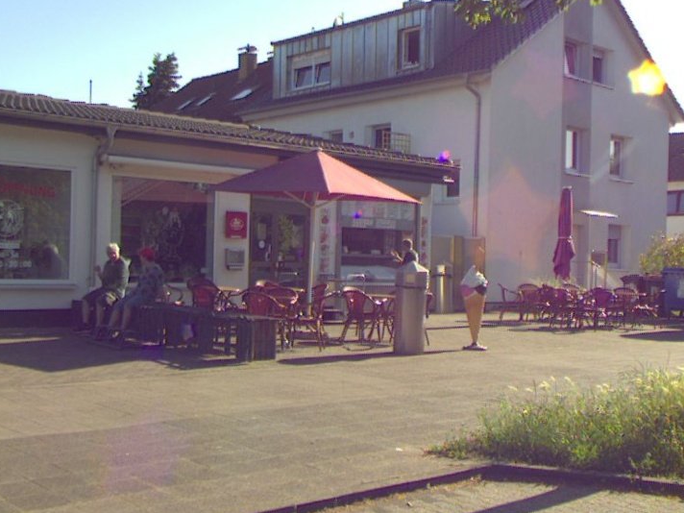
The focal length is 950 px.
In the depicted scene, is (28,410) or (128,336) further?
(128,336)

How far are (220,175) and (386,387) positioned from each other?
327 inches

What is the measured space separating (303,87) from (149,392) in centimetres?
2465

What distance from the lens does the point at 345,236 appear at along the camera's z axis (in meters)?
23.3

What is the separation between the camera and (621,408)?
7797 mm

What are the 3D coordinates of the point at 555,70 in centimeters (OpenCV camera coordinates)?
(620, -523, 2872)

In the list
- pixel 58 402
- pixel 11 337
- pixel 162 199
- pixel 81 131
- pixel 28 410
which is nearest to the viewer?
pixel 28 410

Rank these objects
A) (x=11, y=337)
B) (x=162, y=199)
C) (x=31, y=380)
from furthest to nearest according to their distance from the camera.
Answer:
(x=162, y=199) → (x=11, y=337) → (x=31, y=380)

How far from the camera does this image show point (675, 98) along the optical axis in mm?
33401

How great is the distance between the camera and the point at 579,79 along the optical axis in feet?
97.2

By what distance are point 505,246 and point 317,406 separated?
62.6ft

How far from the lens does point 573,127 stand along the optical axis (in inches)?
1208

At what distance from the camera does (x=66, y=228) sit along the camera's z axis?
15866 millimetres

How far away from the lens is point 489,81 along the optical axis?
87.9ft

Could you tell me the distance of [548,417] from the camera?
755 centimetres

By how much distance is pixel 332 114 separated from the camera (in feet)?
103

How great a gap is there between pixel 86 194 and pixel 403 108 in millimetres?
15107

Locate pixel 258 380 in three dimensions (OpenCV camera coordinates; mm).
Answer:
(-906, 1292, 10266)

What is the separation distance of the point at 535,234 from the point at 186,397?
2054cm

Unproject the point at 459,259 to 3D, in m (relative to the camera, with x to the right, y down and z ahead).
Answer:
(3.08, 0.10, 25.77)

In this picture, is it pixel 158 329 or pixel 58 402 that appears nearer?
pixel 58 402

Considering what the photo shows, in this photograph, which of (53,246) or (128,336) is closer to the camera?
(128,336)

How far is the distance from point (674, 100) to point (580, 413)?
2817 cm
